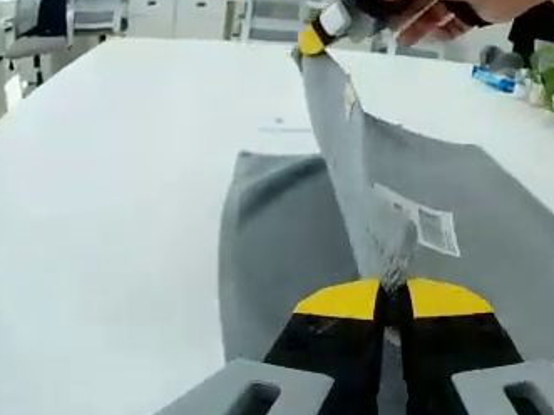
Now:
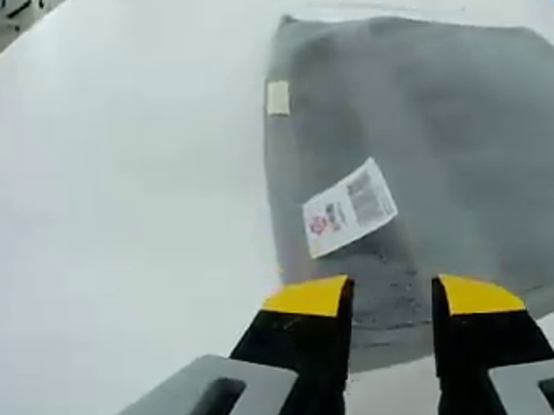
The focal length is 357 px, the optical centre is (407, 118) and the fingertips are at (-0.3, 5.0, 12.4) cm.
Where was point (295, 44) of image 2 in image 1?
[250, 183]
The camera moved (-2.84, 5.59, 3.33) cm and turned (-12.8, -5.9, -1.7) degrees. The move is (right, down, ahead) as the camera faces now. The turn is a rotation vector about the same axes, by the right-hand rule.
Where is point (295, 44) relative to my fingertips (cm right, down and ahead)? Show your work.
In image 1: (250, 183)
Lens distortion: too large to triangulate
Estimated depth: about 33.7 cm
Right of the camera: about -11.2 cm
Down from the camera: about -7.4 cm
From the fingertips = (right, down, depth) - fingertips = (-11.2, -7.4, 33.7) - (-0.3, 5.0, 12.4) = (-10.9, -12.4, 21.3) cm
Would closing now pinch that exact spot? no
